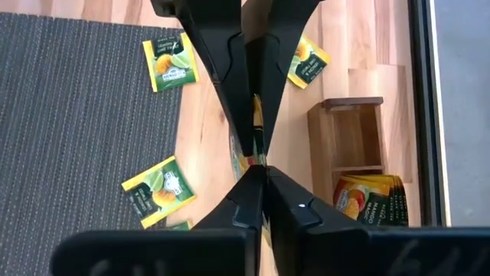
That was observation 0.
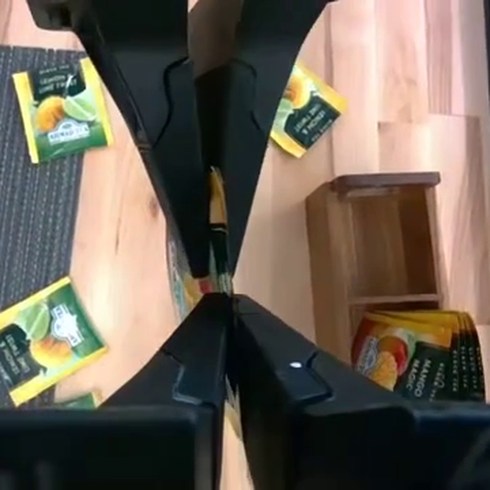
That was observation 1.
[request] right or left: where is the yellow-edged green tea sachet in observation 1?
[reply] Left
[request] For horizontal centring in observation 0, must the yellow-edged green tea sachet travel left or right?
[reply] Right
